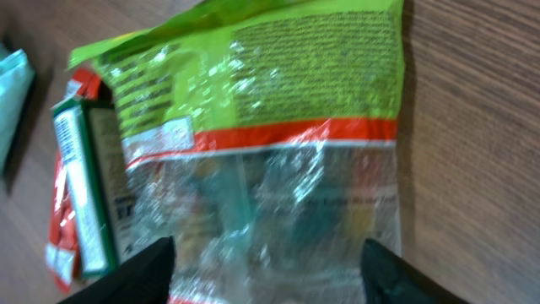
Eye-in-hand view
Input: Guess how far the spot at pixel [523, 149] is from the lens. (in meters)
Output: 0.100 m.
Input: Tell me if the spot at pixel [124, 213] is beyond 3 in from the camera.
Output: Yes
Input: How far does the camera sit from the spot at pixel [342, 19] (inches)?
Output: 3.7 in.
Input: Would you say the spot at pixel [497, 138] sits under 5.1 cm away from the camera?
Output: No
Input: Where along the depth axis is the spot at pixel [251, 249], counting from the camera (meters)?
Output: Roughly 0.102 m.
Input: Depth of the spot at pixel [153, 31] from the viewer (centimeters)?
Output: I'd estimate 11.0 cm.
